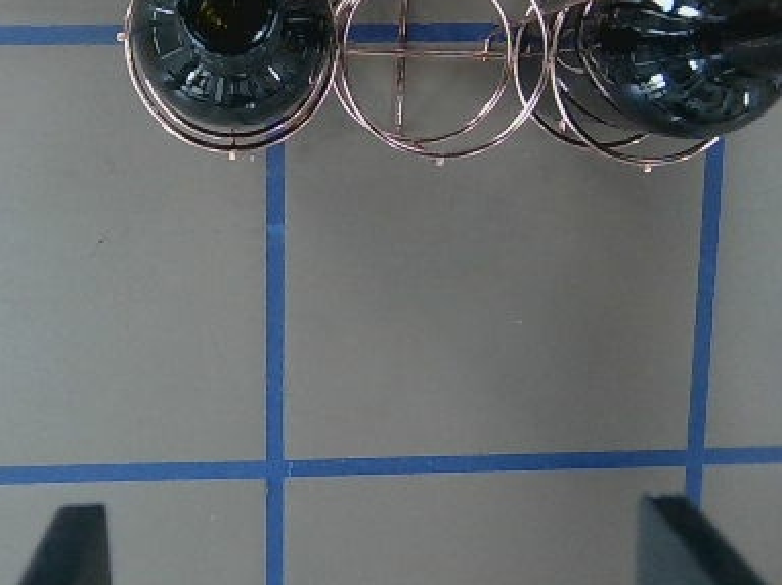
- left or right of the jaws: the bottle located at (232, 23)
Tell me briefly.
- I'm going with left.
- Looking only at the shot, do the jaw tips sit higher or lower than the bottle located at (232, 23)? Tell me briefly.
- In the shot, the jaw tips appear lower than the bottle located at (232, 23).
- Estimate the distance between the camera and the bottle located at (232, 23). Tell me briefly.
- Approximately 0.240 meters.
